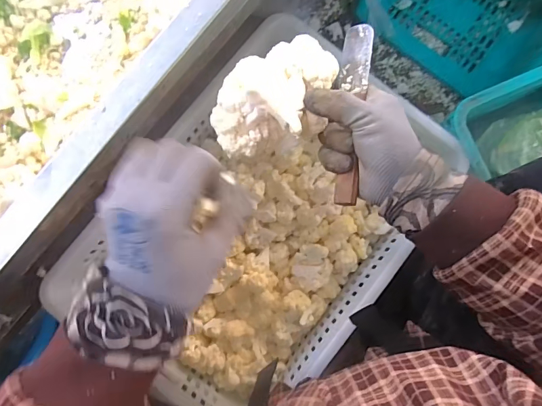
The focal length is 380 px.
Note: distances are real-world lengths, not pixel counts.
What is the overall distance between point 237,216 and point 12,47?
323 mm

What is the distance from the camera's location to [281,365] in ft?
1.957

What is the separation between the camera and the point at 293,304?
1.860ft

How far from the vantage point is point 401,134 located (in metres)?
0.298

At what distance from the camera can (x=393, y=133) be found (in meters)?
0.297

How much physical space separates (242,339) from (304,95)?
42.6cm

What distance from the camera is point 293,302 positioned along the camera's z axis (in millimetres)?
567

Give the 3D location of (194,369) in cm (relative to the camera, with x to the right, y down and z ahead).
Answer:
(-12.1, 26.3, 60.3)

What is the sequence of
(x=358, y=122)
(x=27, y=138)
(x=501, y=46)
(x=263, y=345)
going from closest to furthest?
(x=358, y=122) → (x=27, y=138) → (x=263, y=345) → (x=501, y=46)

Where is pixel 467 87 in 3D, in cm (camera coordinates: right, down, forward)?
(45.6, -26.8, 88.8)

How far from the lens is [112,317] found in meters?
0.236

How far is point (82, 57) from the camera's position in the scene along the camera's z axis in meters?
0.403

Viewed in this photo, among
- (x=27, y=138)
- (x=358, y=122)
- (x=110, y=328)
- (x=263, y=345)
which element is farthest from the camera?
(x=263, y=345)

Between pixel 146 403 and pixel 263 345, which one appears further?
pixel 263 345

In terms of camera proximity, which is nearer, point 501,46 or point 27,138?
point 27,138

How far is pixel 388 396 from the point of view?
0.255 meters

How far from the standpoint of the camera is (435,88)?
0.869 meters

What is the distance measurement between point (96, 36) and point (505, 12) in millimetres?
916

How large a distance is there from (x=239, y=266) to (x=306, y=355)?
0.525 ft

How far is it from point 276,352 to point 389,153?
41.8 centimetres

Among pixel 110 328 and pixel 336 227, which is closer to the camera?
pixel 110 328

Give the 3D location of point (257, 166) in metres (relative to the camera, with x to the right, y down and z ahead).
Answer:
(-0.021, -0.057, 0.598)

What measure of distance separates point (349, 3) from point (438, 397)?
855 mm
